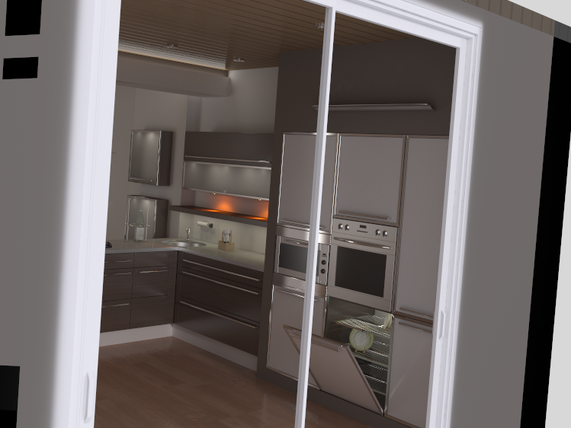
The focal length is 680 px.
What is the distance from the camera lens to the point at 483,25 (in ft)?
12.0

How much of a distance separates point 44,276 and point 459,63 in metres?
2.51

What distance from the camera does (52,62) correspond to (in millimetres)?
1994

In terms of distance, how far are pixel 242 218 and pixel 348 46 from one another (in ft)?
6.64

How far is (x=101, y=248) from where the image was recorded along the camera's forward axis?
7.27 ft

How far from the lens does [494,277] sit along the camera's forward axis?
402cm

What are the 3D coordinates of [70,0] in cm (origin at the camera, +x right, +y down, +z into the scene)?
(-66, -65, 201)

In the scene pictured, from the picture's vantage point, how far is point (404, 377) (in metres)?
4.65

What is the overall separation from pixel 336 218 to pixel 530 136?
5.00 ft

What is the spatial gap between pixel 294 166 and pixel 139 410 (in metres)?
2.16

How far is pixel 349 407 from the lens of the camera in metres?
4.99

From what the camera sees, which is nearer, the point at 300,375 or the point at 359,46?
the point at 300,375

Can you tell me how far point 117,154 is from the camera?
27.7 ft

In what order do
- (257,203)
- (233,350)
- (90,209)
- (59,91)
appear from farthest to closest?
(257,203), (233,350), (90,209), (59,91)

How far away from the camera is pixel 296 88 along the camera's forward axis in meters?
5.36

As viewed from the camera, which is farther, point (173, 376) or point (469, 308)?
point (173, 376)

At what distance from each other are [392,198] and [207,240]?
2.90 metres

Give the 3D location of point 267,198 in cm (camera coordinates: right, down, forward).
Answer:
(-16, -14, 602)

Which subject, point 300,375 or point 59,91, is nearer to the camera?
point 59,91

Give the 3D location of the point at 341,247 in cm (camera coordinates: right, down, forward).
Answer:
(41, 24, 503)

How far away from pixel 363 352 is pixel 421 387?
2.14 ft

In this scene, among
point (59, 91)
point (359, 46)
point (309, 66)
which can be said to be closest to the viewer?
point (59, 91)

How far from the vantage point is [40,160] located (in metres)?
2.00
